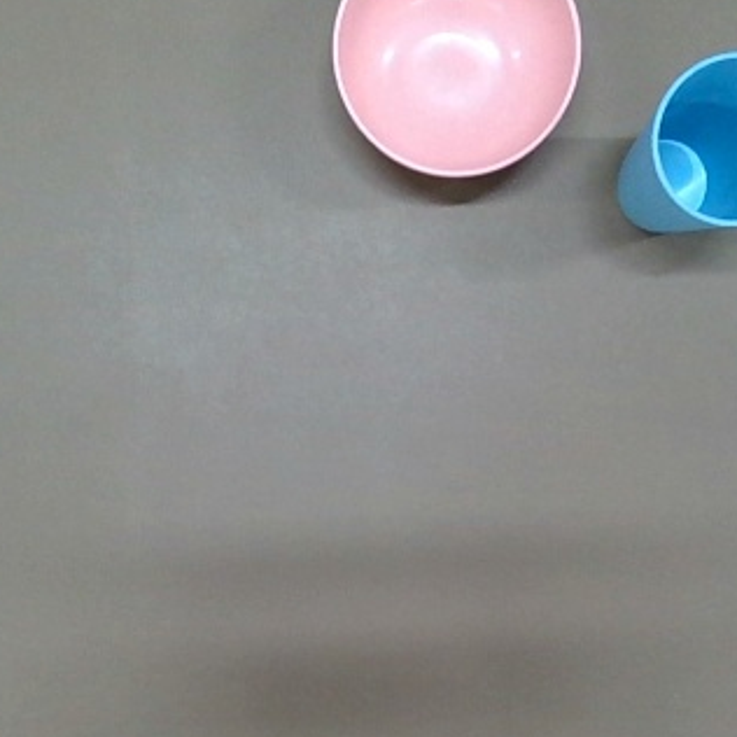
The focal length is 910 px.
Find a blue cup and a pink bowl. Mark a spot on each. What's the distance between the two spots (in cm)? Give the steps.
Blue cup: pixel (728, 148), depth ≈ 50.8 cm
Pink bowl: pixel (455, 31), depth ≈ 52.0 cm
Difference across the image ≈ 16.9 cm
Depth difference = 52.0 − 50.8 = 1.2 cm
Distance = √(difference across the image² + depth difference²) = √(16.9² + 1.2²) = 16.9 cm
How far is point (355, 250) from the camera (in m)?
0.550
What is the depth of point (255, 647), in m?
0.578
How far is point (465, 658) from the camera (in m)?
0.579
